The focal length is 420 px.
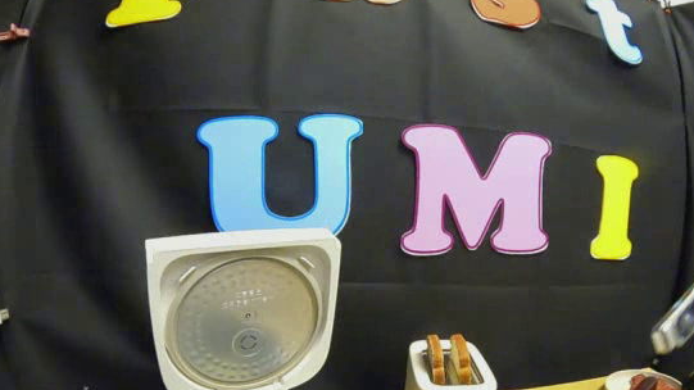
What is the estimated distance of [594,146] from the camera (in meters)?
0.90

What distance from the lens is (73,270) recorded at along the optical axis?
716 millimetres

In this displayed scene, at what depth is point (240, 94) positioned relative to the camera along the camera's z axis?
0.80 meters

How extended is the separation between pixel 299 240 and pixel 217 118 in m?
0.45

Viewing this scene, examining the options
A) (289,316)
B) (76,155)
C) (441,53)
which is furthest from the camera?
(441,53)

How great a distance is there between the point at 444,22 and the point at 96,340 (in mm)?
1119

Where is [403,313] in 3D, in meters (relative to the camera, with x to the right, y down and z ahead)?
(0.120, 0.277, 0.814)

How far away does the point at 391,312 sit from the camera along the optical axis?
0.81 meters

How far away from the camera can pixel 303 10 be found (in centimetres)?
82.5

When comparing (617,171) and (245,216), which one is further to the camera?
(617,171)

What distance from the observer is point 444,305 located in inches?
32.49

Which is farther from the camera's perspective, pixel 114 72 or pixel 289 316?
pixel 114 72

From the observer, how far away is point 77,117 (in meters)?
0.74

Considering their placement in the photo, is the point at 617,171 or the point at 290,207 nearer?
the point at 290,207

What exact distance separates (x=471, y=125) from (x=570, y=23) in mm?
509

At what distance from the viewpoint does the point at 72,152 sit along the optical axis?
0.73m

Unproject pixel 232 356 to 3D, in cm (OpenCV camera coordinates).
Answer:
(-14.4, 22.5, 46.2)

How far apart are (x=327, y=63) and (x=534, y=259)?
0.66 meters

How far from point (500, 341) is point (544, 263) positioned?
0.751ft

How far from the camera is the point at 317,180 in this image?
806mm

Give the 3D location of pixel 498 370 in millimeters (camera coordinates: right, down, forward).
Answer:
(362, 446, 829)

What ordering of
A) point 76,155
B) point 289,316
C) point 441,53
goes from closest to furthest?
point 289,316 < point 76,155 < point 441,53

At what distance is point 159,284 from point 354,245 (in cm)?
46.9
